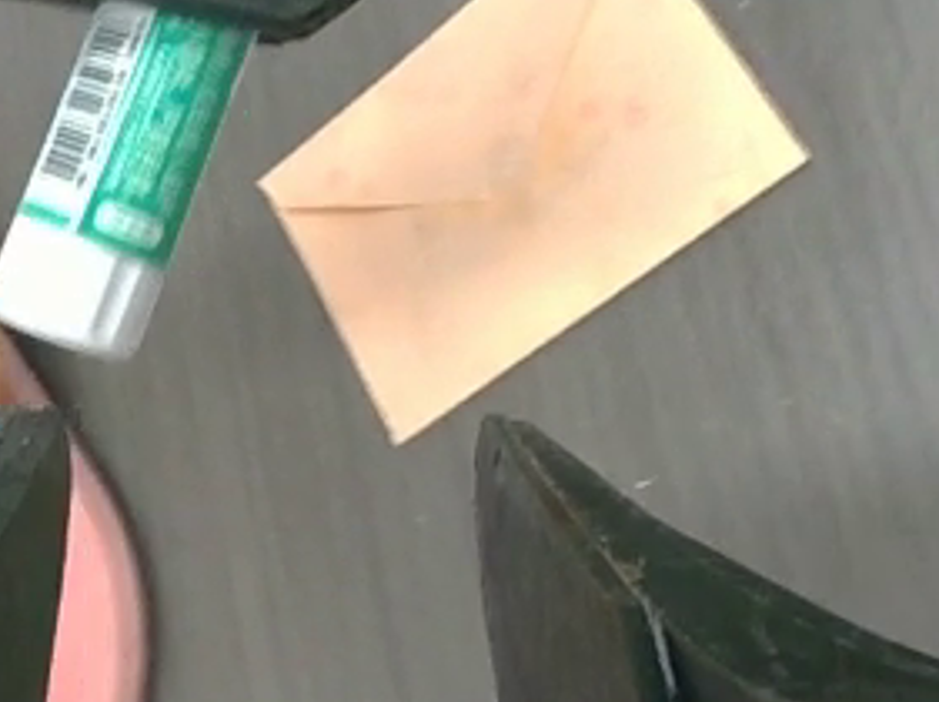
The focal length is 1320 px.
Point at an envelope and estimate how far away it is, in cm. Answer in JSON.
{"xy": [576, 128], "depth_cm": 40.8}
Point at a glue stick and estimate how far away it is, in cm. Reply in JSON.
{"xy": [91, 235], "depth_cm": 15.0}
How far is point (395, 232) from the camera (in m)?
0.446
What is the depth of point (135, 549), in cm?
50.7
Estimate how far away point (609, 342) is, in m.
0.399
